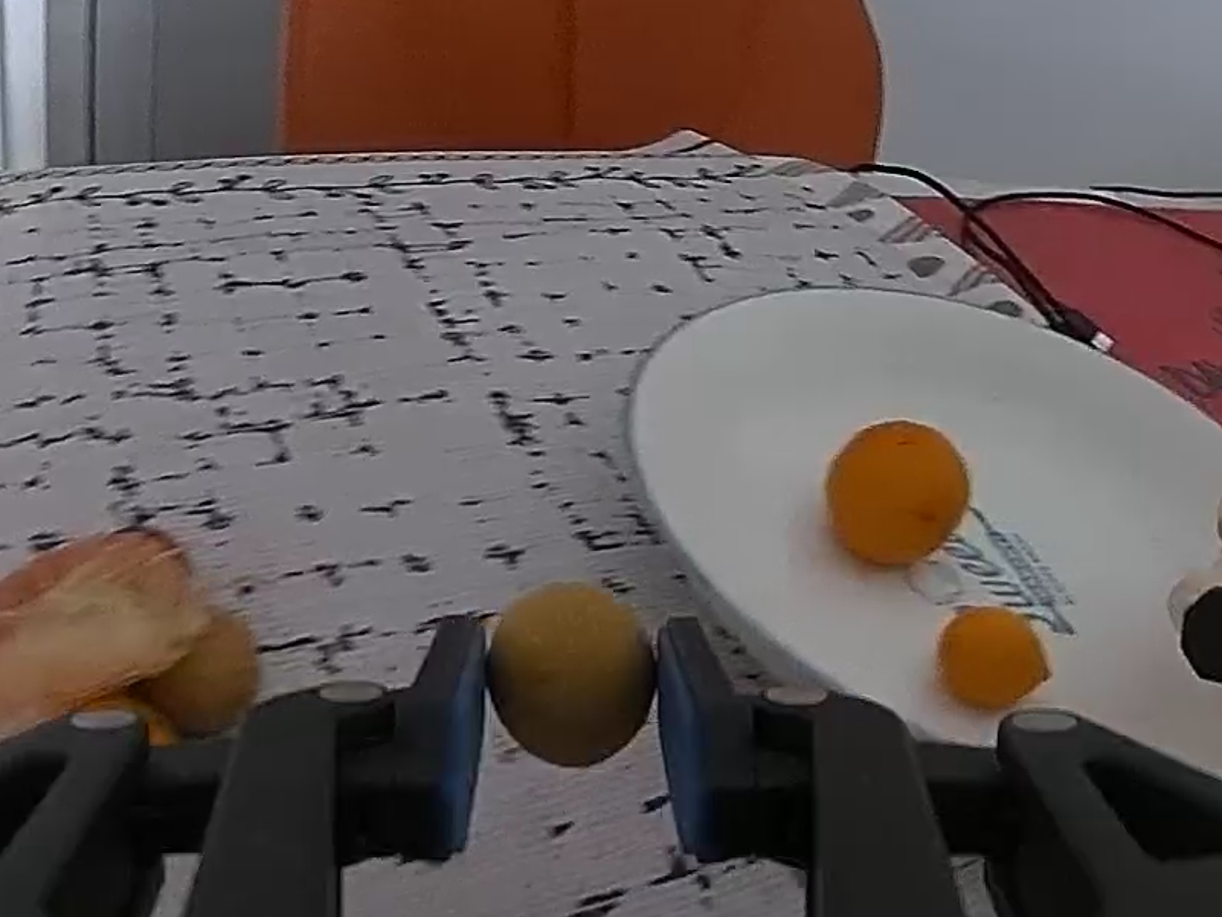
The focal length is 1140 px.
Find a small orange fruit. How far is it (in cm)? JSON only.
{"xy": [897, 489], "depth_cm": 27.8}
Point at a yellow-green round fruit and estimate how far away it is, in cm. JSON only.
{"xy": [568, 653], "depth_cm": 13.7}
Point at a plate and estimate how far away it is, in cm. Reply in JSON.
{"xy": [1102, 475], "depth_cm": 32.9}
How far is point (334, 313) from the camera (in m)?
0.36
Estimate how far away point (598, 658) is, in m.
0.14
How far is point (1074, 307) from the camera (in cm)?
49.6
